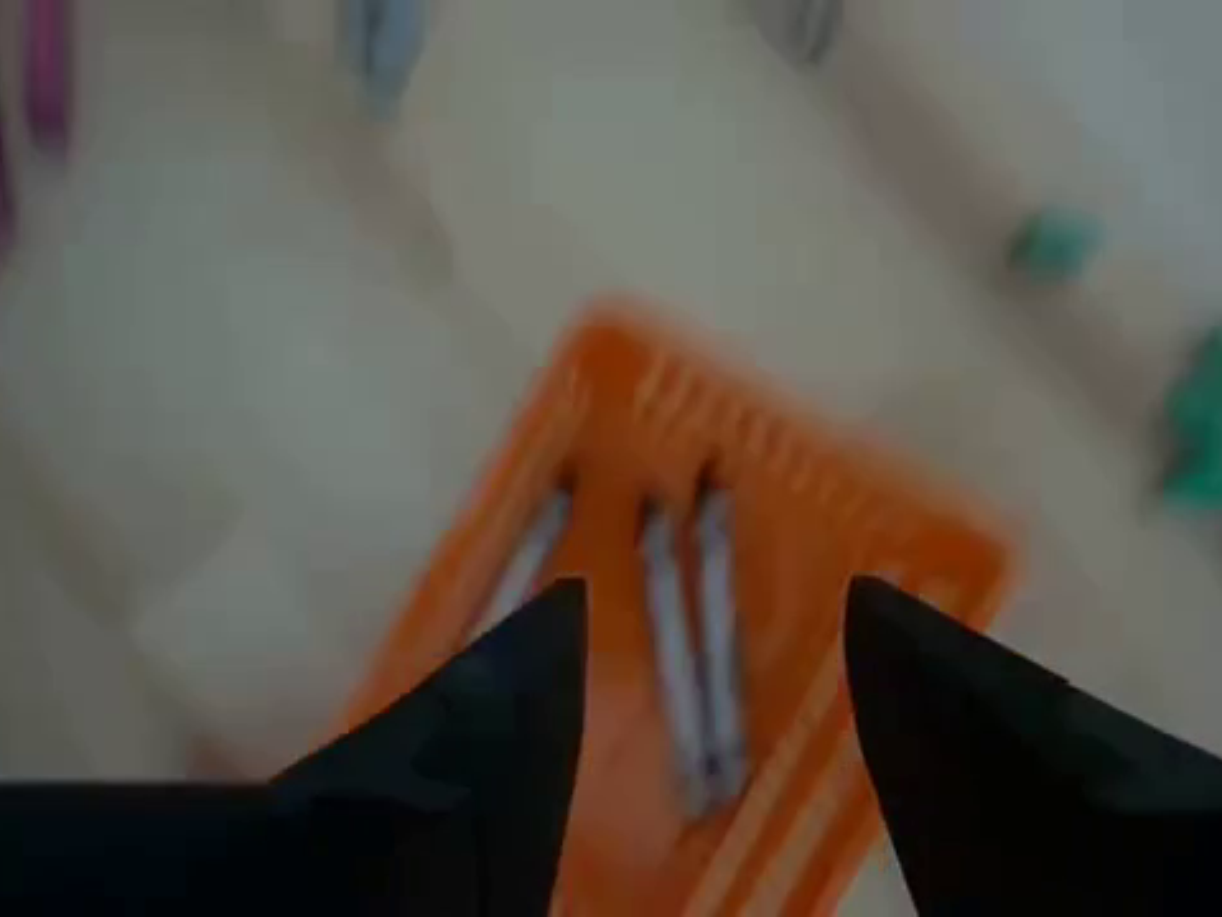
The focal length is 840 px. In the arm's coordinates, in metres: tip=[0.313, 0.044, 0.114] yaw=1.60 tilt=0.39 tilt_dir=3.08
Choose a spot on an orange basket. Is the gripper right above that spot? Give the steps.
Orange basket: pixel (823, 538)
Spot straight below the gripper: (662, 543)
Offset right in the picture ≈ 0.046 m
Offset up in the picture ≈ 0.001 m
Picture right, in the arm's axes = (cos(yaw), sin(yaw)) = (cos(1.60), sin(1.60)) = (-0.029, 1.000)
Picture up, in the arm's axes = (-sin(yaw), cos(yaw)) = (-1.000, -0.029)
Move = offset right · picture right + offset up · picture up = 0.046 · (-0.029, 1.000) + 0.001 · (-1.000, -0.029) = (-0.002, 0.046) m
Target = tip + move = (0.313, 0.044) + (-0.002, 0.046) = (0.311, 0.090) m
Distance to move = √((-0.002)² + 0.046²) = 0.046 m
Lined up (within 0.02 m)? 0.046 ≥ 0.02, so no
